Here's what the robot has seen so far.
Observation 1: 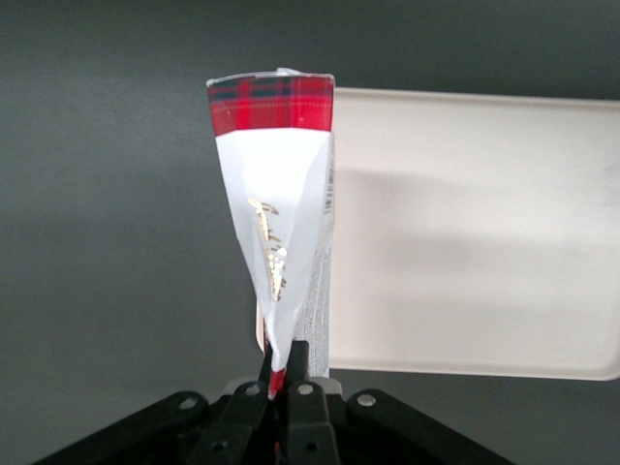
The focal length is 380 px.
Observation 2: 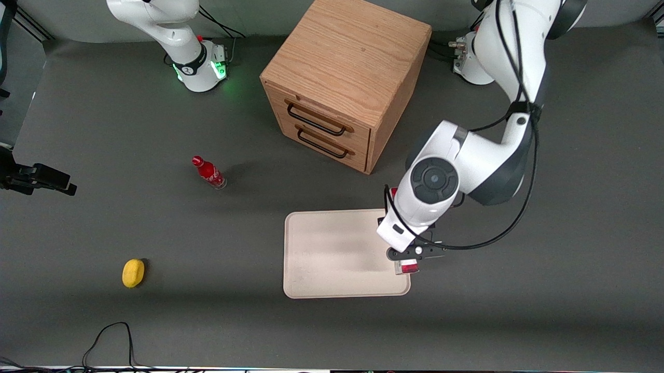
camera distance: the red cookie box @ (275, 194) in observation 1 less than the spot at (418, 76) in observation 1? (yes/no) Yes
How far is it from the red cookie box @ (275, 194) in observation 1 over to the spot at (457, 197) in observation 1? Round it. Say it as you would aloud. Eleven inches
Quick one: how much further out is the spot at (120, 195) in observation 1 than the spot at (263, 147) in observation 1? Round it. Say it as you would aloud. Nine inches
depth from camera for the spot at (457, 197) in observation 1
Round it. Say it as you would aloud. Fourteen inches
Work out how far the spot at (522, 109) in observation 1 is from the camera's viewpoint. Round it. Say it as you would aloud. Thirteen inches
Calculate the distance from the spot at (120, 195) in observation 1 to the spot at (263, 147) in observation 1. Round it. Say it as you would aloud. Eleven inches
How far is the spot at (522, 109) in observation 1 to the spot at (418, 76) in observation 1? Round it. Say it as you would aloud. Four inches
